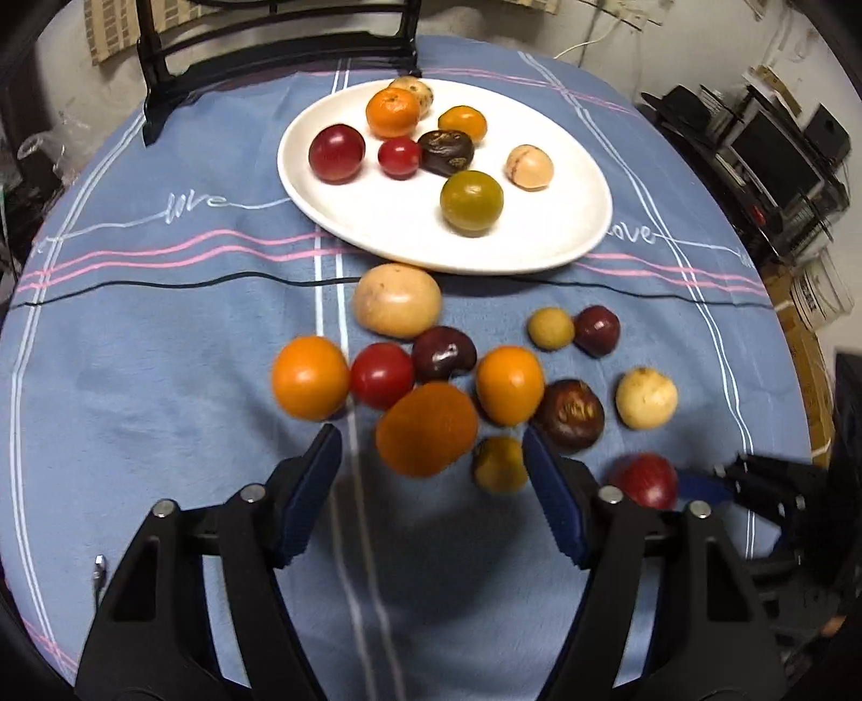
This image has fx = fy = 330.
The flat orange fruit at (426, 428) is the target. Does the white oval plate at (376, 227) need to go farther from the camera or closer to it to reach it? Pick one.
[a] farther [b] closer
[b] closer

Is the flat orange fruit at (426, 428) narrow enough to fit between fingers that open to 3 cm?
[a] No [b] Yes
[a] No

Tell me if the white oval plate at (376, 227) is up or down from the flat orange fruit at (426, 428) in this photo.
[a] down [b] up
[b] up

